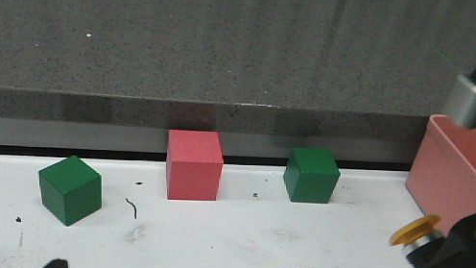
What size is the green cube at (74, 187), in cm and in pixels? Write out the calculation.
Physical span ≈ 7.3 cm
Endpoints: (43, 203), (100, 175)
Span in pixels = √((100 - 43)² + (203 - 175)²) = 64 px
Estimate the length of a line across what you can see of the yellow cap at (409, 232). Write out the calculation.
Physical span ≈ 3.7 cm
Endpoints: (390, 243), (439, 217)
Span in pixels = √((439 - 390)² + (243 - 217)²) = 55 px
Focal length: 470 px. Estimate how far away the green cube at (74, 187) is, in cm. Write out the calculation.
Distance from the camera = focal length × physical span / span in pixels = 470 × 7.3 / 64 = 53.6 cm
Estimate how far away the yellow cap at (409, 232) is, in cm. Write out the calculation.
Distance from the camera = focal length × physical span / span in pixels = 470 × 3.7 / 55 = 31.6 cm
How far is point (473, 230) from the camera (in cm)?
26.6
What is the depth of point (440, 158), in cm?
55.3
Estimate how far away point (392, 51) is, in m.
0.720
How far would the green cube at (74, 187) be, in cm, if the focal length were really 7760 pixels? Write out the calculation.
Distance from the camera = focal length × physical span / span in pixels = 7760 × 7.3 / 64 = 885.1 cm
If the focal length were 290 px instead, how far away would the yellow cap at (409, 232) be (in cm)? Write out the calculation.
Distance from the camera = focal length × physical span / span in pixels = 290 × 3.7 / 55 = 19.5 cm
